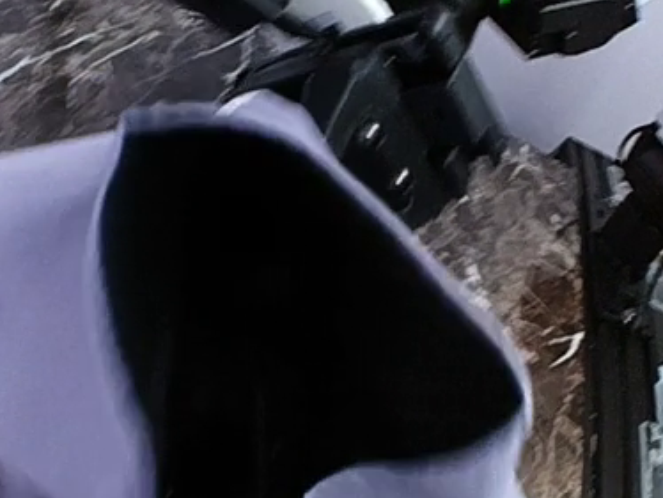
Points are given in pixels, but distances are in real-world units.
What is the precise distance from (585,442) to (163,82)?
0.475 metres

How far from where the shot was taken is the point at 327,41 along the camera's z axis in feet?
0.675

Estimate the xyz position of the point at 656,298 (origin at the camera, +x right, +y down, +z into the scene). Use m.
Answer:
(0.325, 0.051, 0.548)

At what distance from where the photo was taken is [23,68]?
494 millimetres

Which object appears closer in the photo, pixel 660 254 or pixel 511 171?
pixel 660 254

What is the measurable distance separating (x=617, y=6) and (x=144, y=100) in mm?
401

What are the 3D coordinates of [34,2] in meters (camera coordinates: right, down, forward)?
(-0.326, -0.272, 0.578)

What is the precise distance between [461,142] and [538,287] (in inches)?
13.08

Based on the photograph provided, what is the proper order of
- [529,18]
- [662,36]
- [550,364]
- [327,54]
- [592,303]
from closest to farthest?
[327,54], [529,18], [550,364], [592,303], [662,36]

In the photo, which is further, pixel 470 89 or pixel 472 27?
pixel 472 27

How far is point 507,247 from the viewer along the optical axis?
1.747 ft

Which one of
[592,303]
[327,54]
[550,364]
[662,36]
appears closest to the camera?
[327,54]

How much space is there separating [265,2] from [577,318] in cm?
41.2

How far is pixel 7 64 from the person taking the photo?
0.490m

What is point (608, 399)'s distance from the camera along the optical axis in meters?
0.441

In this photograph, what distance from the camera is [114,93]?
0.508m

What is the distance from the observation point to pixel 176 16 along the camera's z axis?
2.094ft

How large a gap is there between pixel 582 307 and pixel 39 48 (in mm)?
562

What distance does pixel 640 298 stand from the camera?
0.526 meters

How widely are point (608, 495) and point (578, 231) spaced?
29.0 centimetres

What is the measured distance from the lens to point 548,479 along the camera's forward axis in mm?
374

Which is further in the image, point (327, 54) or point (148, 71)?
point (148, 71)

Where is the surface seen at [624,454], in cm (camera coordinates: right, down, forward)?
(22.2, 15.5, 40.6)
